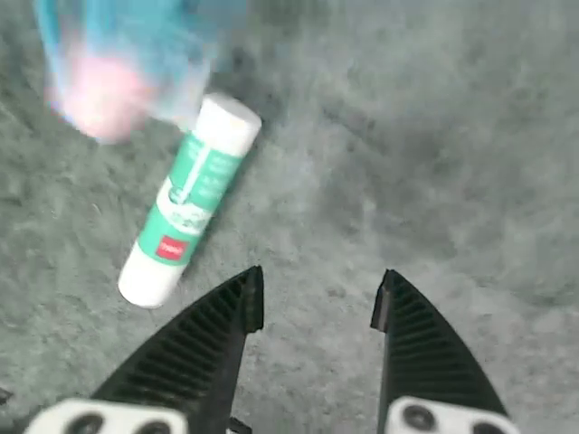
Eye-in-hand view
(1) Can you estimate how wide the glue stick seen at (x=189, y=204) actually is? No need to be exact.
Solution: 20 millimeters
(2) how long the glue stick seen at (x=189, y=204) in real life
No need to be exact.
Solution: 84 millimeters
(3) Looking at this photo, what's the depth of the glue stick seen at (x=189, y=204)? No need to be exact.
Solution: 137 millimeters
